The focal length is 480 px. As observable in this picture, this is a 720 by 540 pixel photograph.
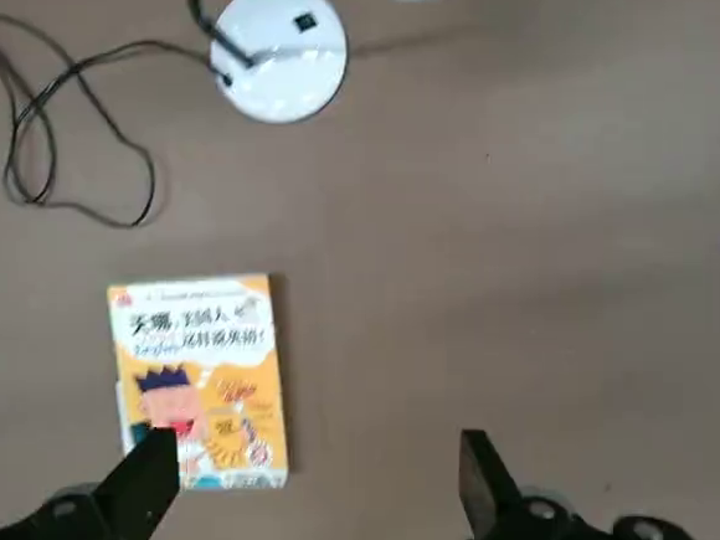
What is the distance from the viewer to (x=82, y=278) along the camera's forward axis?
1.754 feet

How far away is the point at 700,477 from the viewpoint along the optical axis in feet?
1.83

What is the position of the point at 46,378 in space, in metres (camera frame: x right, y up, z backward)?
(-0.366, -0.126, -0.545)

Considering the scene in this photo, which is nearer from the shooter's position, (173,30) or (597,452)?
(173,30)

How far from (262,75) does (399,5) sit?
6.26 inches

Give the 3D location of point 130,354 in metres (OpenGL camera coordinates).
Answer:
(-0.251, -0.092, -0.516)

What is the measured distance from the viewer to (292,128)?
51.8 cm

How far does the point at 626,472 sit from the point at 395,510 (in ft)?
0.89

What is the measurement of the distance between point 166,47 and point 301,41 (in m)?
0.15

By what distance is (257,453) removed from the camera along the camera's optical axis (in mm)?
528

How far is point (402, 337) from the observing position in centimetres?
54.1

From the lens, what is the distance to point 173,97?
516mm

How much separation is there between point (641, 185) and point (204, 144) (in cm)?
47.4

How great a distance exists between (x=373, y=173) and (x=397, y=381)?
0.768 ft

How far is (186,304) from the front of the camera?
0.51 m

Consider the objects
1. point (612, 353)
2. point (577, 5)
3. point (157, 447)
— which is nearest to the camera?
point (157, 447)

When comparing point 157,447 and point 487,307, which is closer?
point 157,447

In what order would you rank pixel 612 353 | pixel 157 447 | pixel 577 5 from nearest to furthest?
pixel 157 447
pixel 577 5
pixel 612 353

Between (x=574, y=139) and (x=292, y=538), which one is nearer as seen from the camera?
(x=574, y=139)

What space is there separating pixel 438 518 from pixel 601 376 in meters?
0.25

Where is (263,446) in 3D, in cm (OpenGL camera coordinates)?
(-10.7, -19.6, -52.7)

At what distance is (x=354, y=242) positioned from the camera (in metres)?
0.53

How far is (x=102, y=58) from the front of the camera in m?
0.51
